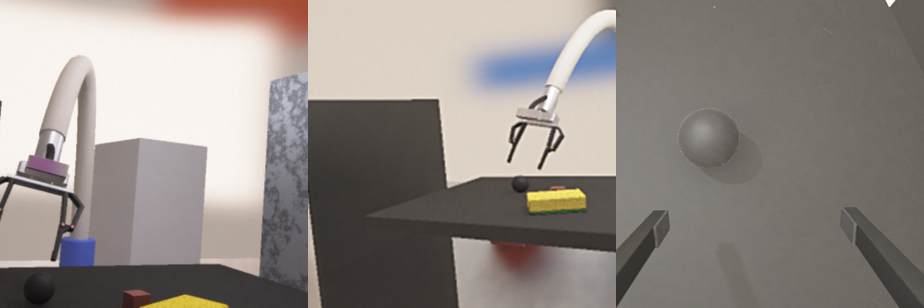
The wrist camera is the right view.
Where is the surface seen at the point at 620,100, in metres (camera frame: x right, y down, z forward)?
(-0.120, -0.043, 0.168)

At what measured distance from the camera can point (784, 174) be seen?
0.184m

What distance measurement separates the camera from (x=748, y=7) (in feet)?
0.755

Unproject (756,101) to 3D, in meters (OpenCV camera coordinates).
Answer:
(-0.012, -0.048, 0.198)

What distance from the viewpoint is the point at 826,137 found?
204 mm

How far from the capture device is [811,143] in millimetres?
198

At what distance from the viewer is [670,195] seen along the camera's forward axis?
157 mm

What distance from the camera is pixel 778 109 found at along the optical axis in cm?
20.1

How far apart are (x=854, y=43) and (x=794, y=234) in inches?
8.43

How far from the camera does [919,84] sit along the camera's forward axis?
254mm

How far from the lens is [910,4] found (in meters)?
0.414

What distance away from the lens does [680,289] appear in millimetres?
143

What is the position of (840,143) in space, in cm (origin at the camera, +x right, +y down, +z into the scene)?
(6.3, -1.0, 20.6)
